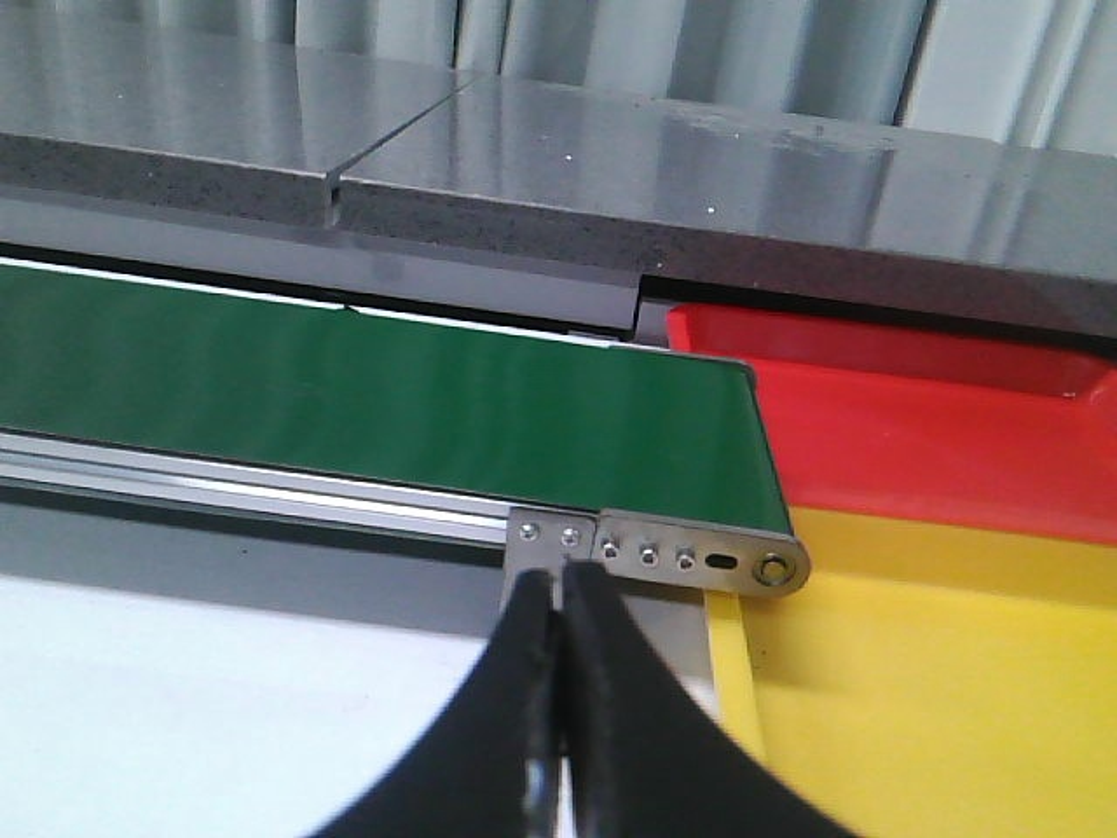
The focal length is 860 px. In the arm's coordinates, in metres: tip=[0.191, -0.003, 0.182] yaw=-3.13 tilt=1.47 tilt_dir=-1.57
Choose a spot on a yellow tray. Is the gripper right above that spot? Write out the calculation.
Yellow tray: pixel (927, 681)
Where the gripper would land: below the picture
Offset right in the picture ≈ 0.165 m
Offset up in the picture ≈ 0.180 m
Picture right, in the arm's axes = (cos(yaw), sin(yaw)) = (cos(-3.13), sin(-3.13)) = (-1.000, -0.012)
Picture up, in the arm's axes = (-sin(yaw), cos(yaw)) = (0.012, -1.000)
Move = offset right * picture right + offset up * picture up = 0.165 * (-1.000, -0.012) + 0.180 * (0.012, -1.000) = (-0.163, -0.182) m
Goal = tip + move = (0.191, -0.003) + (-0.163, -0.182) = (0.028, -0.185) m
Distance to move = sqrt((-0.163)^2 + (-0.182)^2) = 0.244 m
Lined up (within 0.02 m)? 0.244 >= 0.02, so no
